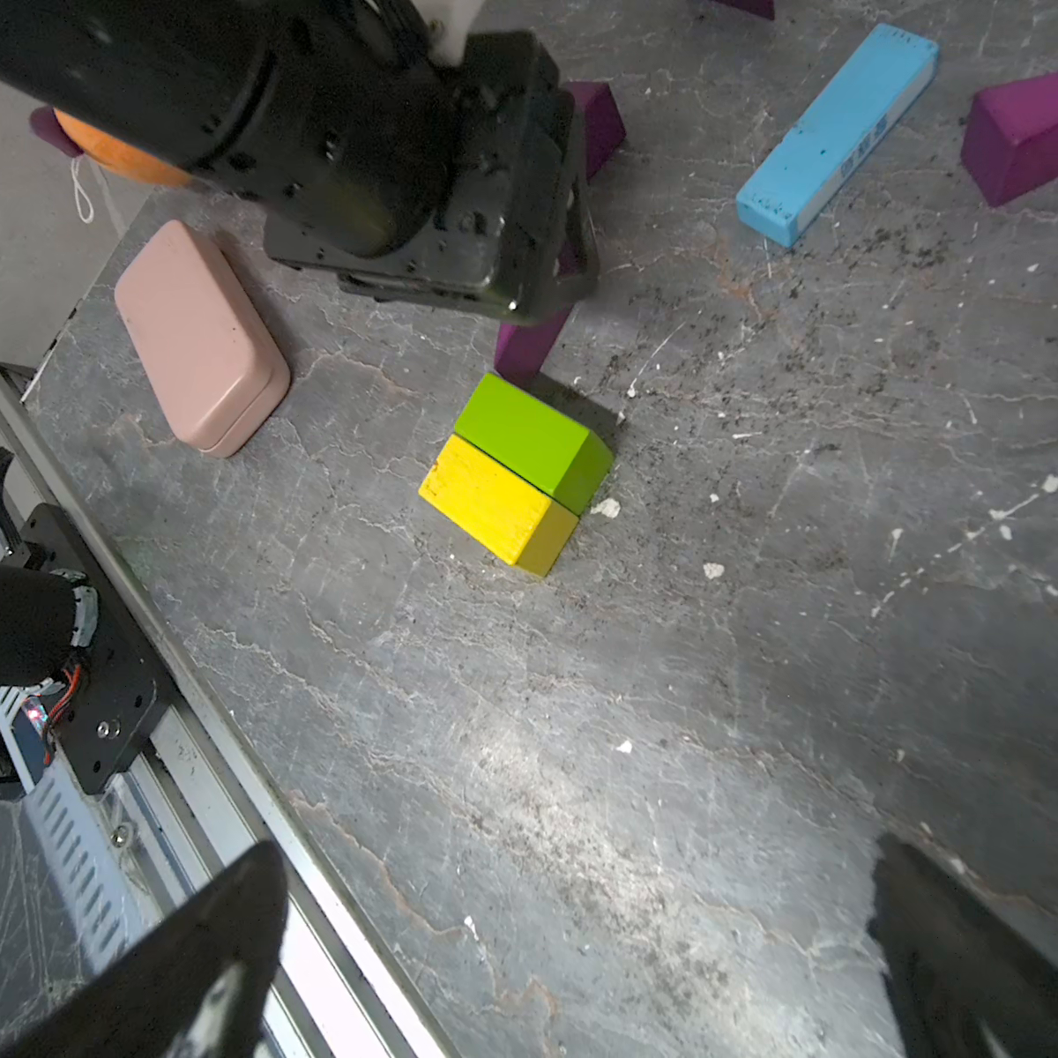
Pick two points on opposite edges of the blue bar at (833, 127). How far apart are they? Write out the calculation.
Real size ≈ 3.1 cm
Edges: (808, 107), (866, 155)
Size in the image = √((866 - 808)² + (155 - 107)²) = 75 px
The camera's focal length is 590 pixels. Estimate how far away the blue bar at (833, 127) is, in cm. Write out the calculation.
Distance from the camera = focal length · real size / size in the image = 590 · 3.1 / 75 = 24.4 cm
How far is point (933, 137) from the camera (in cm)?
24.0
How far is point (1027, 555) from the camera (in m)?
0.19
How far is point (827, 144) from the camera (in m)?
0.24
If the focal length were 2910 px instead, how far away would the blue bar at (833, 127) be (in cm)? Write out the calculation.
Distance from the camera = focal length · real size / size in the image = 2910 · 3.1 / 75 = 120.3 cm
